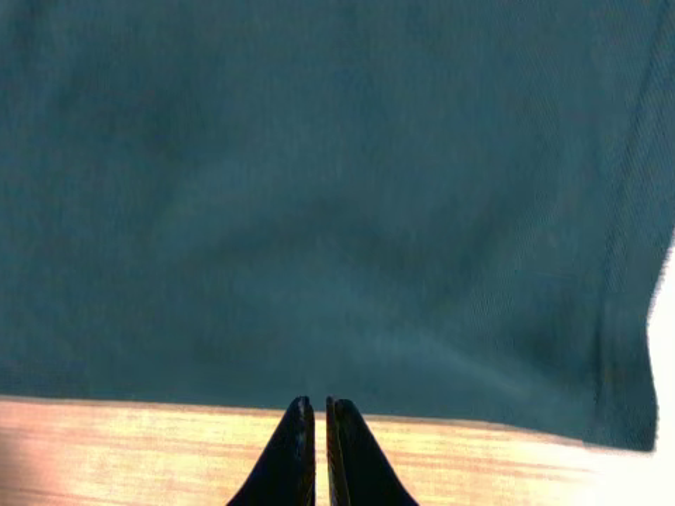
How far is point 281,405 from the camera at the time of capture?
0.669 feet

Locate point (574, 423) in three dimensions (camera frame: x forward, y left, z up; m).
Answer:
(0.174, -0.090, -0.065)

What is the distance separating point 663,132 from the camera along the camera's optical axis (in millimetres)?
139

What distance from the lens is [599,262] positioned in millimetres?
154

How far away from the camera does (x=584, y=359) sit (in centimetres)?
16.5

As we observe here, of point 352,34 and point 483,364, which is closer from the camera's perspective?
point 352,34

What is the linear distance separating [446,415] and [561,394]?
44 mm

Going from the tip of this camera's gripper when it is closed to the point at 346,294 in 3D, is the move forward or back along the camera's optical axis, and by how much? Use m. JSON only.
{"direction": "forward", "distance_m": 0.084}

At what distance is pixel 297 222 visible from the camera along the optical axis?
17.4 cm

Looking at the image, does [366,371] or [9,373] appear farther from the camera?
[9,373]

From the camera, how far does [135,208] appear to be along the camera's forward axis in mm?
189

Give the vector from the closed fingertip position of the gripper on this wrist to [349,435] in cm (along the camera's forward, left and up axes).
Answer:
(-2.1, -0.4, 0.5)

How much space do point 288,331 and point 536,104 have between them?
124mm

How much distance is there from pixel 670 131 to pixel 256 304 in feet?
0.51

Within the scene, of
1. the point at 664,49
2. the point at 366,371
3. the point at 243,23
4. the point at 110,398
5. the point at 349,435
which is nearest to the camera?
the point at 349,435

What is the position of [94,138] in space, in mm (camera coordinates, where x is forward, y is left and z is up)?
(184, 99, 47)

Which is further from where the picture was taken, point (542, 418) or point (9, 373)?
point (9, 373)

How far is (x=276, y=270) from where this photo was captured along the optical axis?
18.2 cm

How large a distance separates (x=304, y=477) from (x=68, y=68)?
7.29 inches

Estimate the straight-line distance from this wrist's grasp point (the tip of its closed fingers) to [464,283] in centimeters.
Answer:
8.9

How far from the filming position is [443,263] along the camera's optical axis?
16.6 cm

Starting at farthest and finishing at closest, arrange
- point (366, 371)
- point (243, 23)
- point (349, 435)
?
point (366, 371) > point (243, 23) > point (349, 435)

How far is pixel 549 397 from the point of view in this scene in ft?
0.57

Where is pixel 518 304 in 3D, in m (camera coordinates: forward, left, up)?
(0.164, -0.065, -0.018)

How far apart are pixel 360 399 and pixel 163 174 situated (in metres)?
0.12

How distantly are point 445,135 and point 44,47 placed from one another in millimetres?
160

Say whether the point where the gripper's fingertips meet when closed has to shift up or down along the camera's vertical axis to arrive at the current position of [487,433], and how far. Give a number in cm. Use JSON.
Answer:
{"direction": "down", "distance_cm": 3.9}
